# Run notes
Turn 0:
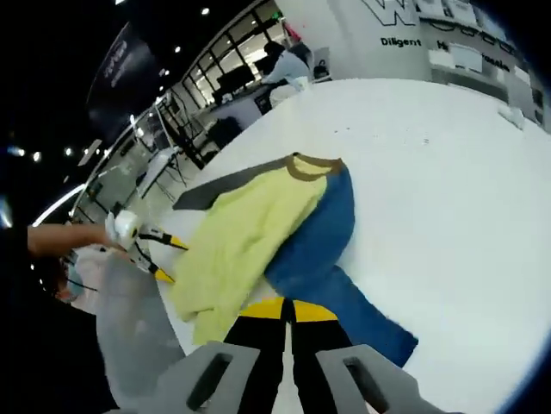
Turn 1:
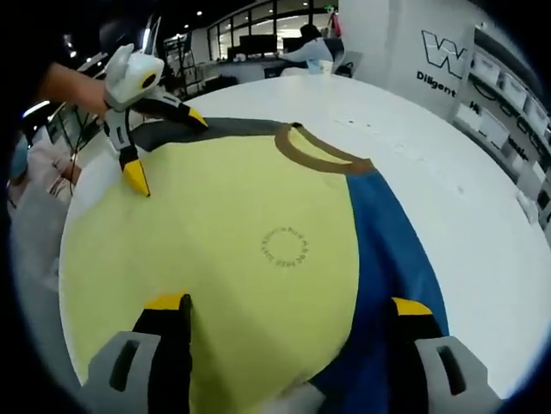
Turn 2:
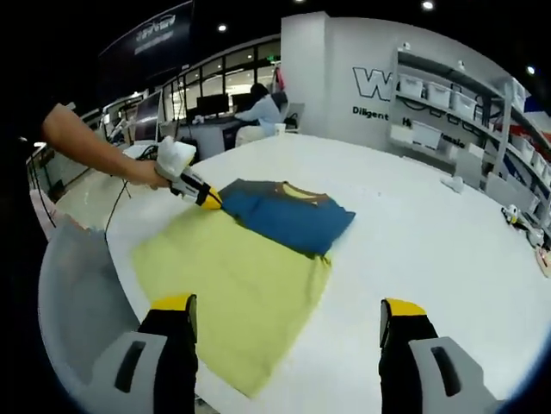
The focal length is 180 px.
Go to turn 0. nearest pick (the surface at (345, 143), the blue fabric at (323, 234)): The blue fabric at (323, 234)
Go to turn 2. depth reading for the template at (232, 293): 24.6 cm
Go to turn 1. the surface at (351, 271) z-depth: 12.3 cm
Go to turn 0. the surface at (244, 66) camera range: 214.8 cm
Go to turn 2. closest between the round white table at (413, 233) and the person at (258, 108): The round white table
